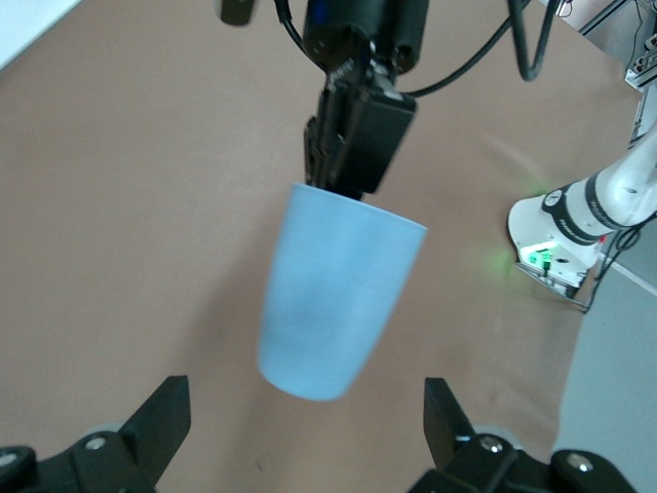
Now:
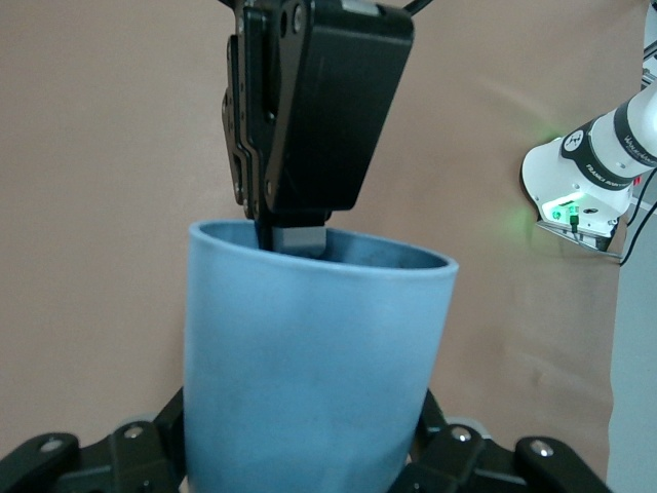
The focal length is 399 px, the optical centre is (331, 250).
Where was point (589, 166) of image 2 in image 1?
[562, 221]
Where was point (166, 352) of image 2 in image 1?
[184, 314]
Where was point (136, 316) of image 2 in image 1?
[164, 279]
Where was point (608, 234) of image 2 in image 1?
[576, 285]
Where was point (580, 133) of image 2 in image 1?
[559, 192]
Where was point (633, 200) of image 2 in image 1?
[601, 257]
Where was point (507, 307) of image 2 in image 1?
[478, 331]
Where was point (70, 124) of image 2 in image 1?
[139, 115]
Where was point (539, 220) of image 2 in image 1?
[517, 261]
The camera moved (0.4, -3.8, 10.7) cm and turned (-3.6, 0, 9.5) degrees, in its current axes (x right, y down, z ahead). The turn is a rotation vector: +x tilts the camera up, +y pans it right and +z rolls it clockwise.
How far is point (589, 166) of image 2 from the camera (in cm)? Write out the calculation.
Same point in image 1: (562, 221)
Lens distortion: small
Corrected for the turn = (562, 221) rotated by (3.6, 0, -9.5) degrees = (554, 158)
Disparity in x = 554 − 589 = -35 px
Pixels from centre = 554 − 331 = 223 px
Depth = (focal length × move right − pixels from centre × move ahead) ÷ disparity = (399 × 0.4 − 223 × 10.7) ÷ (-35) = (159.6 − 2386.1) ÷ (-35) = -2226.5 ÷ (-35) = 63.6 cm
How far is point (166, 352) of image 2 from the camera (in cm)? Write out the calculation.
Same point in image 1: (184, 314)
Lens distortion: small
Corrected for the turn = (184, 314) rotated by (3.6, 0, -9.5) degrees = (196, 312)
Disparity in y = 312 − 352 = -40 px
Pixels from centre = 312 − 250 = 62 px
Depth = (focal length × move down − pixels from centre × move ahead) ÷ disparity = (399 × (-3.8) − 62 × 10.7) ÷ (-40) = (-1516.2 − 663.4) ÷ (-40) = -2179.6 ÷ (-40) = 54.5 cm
